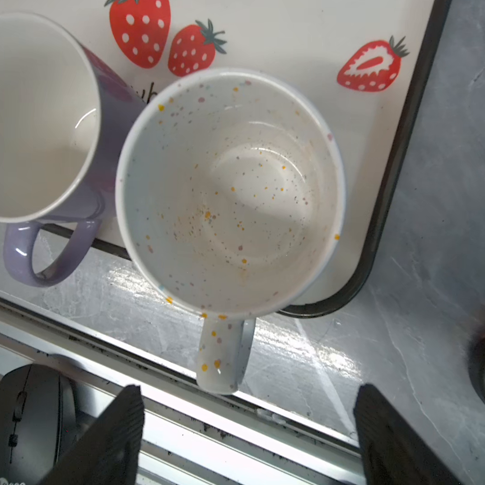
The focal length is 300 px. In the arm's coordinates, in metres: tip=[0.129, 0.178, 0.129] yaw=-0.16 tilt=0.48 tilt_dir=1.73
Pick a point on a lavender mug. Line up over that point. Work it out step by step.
Lavender mug: at (14, 115)
Spot straight below the gripper: (278, 302)
Error right in the picture: about -0.146 m
Error up in the picture: about 0.110 m
Picture right, in the arm's axes = (cos(yaw), sin(yaw)) = (cos(-0.16), sin(-0.16)) = (0.987, -0.159)
Picture up, in the arm's axes = (-sin(yaw), cos(yaw)) = (0.159, 0.987)
Move = error right * picture right + error up * picture up = -0.146 * (0.987, -0.159) + 0.110 * (0.159, 0.987) = (-0.127, 0.132) m
Goal = tip + move = (0.129, 0.178) + (-0.127, 0.132) = (0.002, 0.310) m
Length of the move = sqrt((-0.127)^2 + 0.132^2) = 0.183 m
Lined up before the move (within 0.02 m)? 0.183 >= 0.02, so no
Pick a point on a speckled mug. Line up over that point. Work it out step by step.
Speckled mug: at (229, 189)
Spot straight below the gripper: (278, 302)
Error right in the picture: about -0.032 m
Error up in the picture: about 0.073 m
Picture right, in the arm's axes = (cos(yaw), sin(yaw)) = (cos(-0.16), sin(-0.16)) = (0.987, -0.159)
Picture up, in the arm's axes = (-sin(yaw), cos(yaw)) = (0.159, 0.987)
Move = error right * picture right + error up * picture up = -0.032 * (0.987, -0.159) + 0.073 * (0.159, 0.987) = (-0.020, 0.077) m
Goal = tip + move = (0.129, 0.178) + (-0.020, 0.077) = (0.109, 0.255) m
Length of the move = sqrt((-0.020)^2 + 0.077^2) = 0.080 m
Lined up before the move (within 0.02 m)? 0.080 >= 0.02, so no
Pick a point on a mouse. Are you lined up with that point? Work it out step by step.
Mouse: at (27, 429)
Spot straight below the gripper: (278, 302)
Error right in the picture: about -0.170 m
Error up in the picture: about -0.081 m
Picture right, in the arm's axes = (cos(yaw), sin(yaw)) = (cos(-0.16), sin(-0.16)) = (0.987, -0.159)
Picture up, in the arm's axes = (-sin(yaw), cos(yaw)) = (0.159, 0.987)
Move = error right * picture right + error up * picture up = -0.170 * (0.987, -0.159) + (-0.081) * (0.159, 0.987) = (-0.181, -0.053) m
Goal = tip + move = (0.129, 0.178) + (-0.181, -0.053) = (-0.052, 0.125) m
Length of the move = sqrt((-0.181)^2 + (-0.053)^2) = 0.189 m
Lined up (within 0.02 m)? 0.189 >= 0.02, so no
